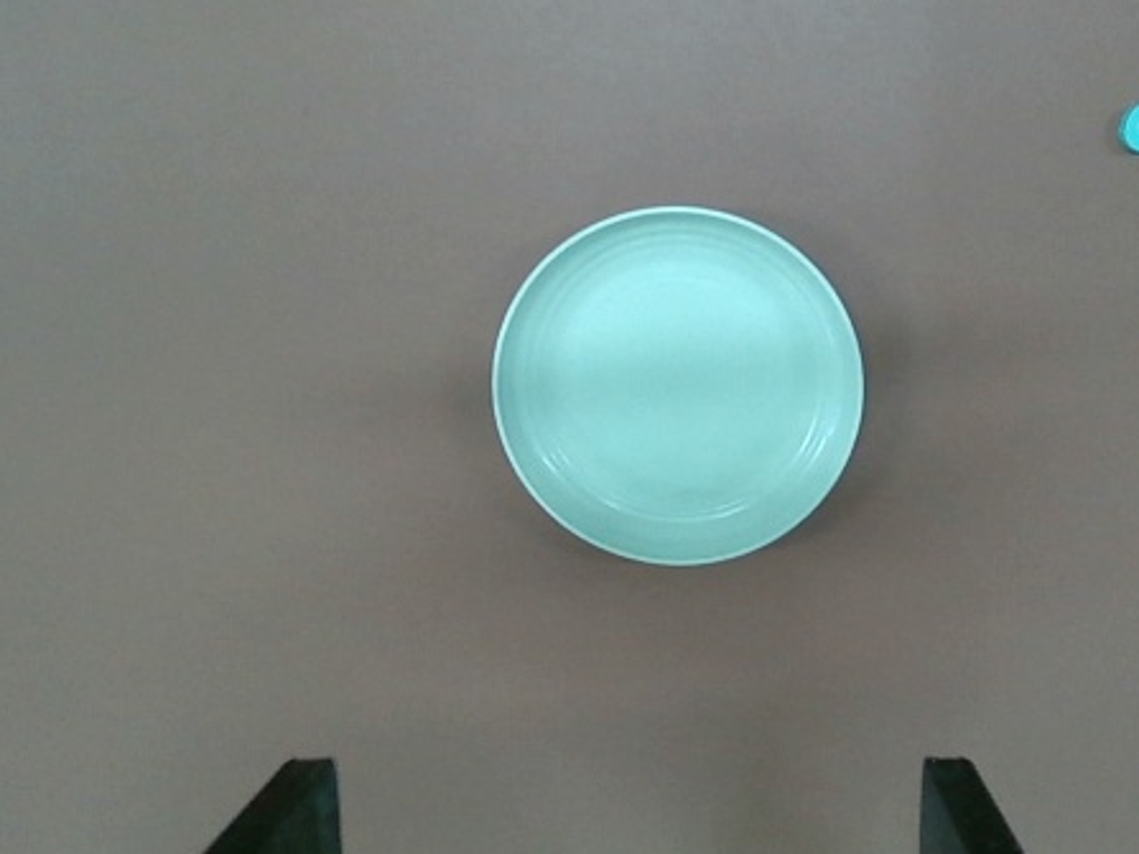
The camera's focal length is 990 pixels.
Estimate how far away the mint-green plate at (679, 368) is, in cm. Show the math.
Physical size ≈ 19.7 cm
Opposite edges: (549, 256), (806, 513)
Size in the image = √((806 - 549)² + (513 - 256)²) = 363 px
Distance from the camera = focal length · physical size / size in the image = 990 · 19.7 / 363 = 53.7 cm
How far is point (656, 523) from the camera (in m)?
0.56
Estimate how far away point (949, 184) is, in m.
0.52
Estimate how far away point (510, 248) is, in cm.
53.6
